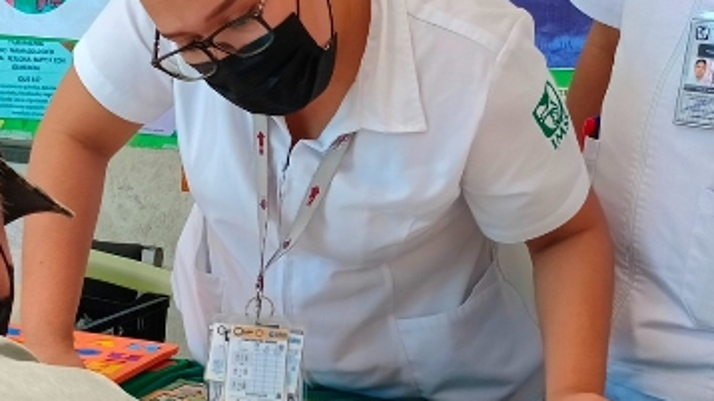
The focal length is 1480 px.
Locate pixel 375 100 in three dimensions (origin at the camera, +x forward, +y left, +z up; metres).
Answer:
(1.72, -0.02, 0.12)

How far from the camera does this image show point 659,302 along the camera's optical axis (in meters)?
1.98

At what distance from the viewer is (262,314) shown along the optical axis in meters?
1.84

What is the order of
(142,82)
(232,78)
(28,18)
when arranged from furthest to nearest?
(28,18), (142,82), (232,78)

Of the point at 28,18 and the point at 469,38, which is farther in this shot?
the point at 28,18

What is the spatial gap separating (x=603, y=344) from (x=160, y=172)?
6.52 feet

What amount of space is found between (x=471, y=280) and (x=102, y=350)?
0.52 m

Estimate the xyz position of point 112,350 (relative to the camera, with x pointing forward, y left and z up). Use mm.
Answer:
(2032, 337, -207)

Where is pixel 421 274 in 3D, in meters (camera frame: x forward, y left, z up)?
(1.86, -0.08, -0.09)

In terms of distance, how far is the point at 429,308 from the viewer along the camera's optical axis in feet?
6.15

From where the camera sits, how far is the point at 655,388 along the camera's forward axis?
200 centimetres

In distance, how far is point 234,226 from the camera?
1.87 metres

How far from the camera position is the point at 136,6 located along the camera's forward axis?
1840mm

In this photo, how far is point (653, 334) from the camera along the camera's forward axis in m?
1.98

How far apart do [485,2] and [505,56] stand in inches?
3.6

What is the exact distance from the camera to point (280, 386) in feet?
5.58

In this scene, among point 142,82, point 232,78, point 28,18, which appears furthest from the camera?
point 28,18

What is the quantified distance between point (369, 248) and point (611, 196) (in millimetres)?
395

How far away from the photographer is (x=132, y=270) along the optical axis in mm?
2815

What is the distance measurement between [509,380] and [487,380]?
37 millimetres

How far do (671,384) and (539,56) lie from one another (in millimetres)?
489

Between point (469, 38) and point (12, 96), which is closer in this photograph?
point (469, 38)

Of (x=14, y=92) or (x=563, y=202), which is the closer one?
(x=563, y=202)
